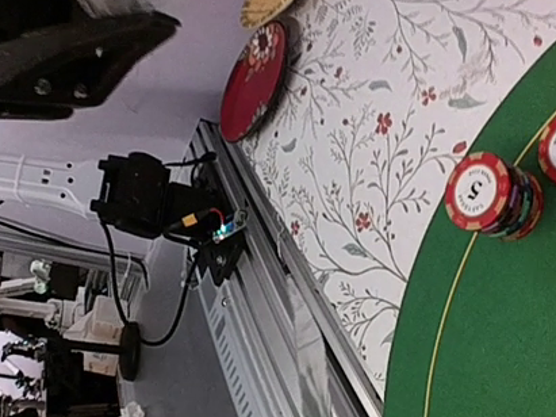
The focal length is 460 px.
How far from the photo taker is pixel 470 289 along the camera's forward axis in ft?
0.782

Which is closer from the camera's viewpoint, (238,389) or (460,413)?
(460,413)

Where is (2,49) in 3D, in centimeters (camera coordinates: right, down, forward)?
(-10.5, -6.0, 14.7)

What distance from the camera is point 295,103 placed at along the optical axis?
47.3 cm

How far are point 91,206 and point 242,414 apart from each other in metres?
0.267

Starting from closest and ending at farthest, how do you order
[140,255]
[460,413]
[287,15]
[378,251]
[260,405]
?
[460,413]
[378,251]
[260,405]
[287,15]
[140,255]

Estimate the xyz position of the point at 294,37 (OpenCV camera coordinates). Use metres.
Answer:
(0.016, -0.200, 0.515)

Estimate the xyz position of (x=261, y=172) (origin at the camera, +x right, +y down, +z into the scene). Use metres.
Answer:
(-0.018, -0.039, 0.501)

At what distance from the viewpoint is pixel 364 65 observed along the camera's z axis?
38.1 cm

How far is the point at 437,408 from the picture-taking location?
235 millimetres

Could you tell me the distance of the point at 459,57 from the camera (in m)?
0.288

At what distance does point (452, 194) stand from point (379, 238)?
100mm

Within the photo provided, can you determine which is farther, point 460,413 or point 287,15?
point 287,15

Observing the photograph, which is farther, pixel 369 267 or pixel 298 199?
pixel 298 199

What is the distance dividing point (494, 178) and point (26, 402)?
12.456 feet

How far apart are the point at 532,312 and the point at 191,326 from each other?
17.79 inches

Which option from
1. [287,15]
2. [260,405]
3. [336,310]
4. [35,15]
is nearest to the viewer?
[35,15]

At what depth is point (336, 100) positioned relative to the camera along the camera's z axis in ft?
1.338

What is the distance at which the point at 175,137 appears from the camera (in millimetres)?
745

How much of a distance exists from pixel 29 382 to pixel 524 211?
3.871 m

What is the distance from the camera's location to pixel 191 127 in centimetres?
74.3

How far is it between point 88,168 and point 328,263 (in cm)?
28.8

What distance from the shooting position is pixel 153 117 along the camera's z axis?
2.330ft
